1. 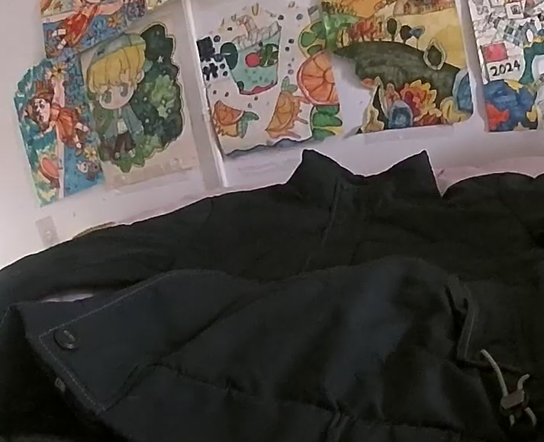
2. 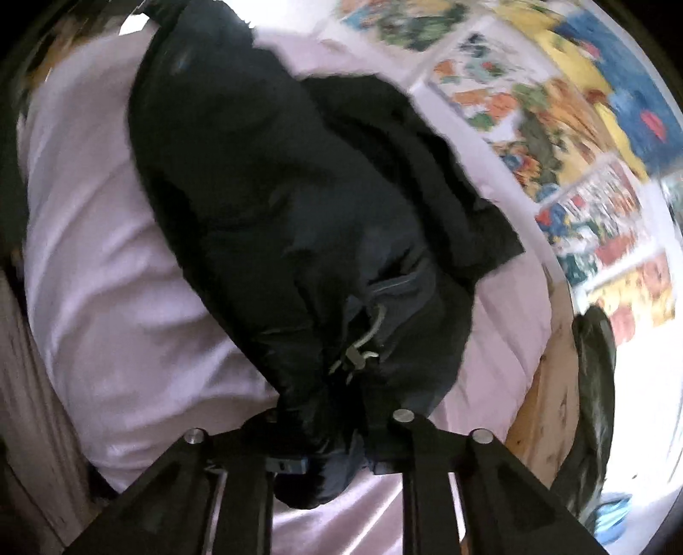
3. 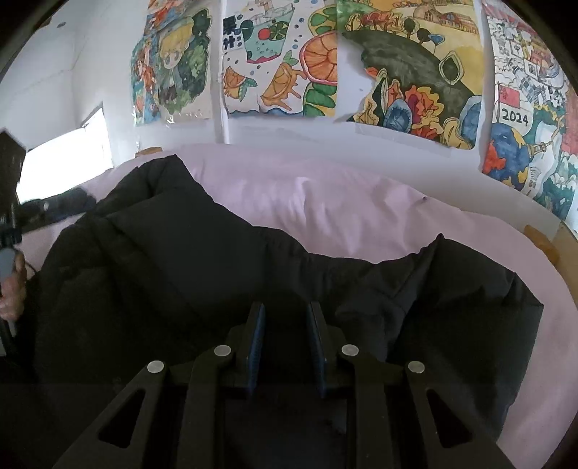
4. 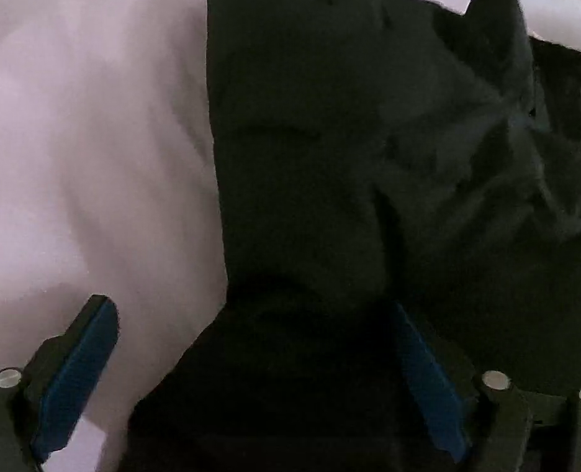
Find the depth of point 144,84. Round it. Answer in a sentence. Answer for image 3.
The camera sees point 144,84 at a depth of 49 cm.
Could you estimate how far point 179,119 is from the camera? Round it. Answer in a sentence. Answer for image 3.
Relative to the camera, point 179,119 sits at a depth of 51 cm.
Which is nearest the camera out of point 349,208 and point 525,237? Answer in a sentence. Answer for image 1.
Of point 525,237 and point 349,208, the one nearer the lens is point 525,237.
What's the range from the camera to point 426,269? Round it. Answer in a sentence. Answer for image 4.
From the lens, point 426,269 is about 13 cm away.
